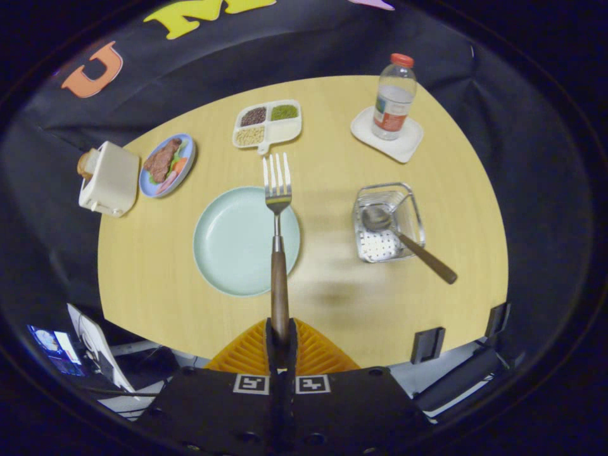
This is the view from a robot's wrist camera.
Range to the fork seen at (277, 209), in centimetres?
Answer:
16.1
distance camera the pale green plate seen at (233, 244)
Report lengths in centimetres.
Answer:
34.3
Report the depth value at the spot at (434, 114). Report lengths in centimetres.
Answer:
34.3
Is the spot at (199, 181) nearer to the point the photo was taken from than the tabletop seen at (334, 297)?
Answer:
No
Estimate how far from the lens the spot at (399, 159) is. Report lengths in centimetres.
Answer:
32.2
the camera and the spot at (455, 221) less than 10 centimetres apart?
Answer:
No
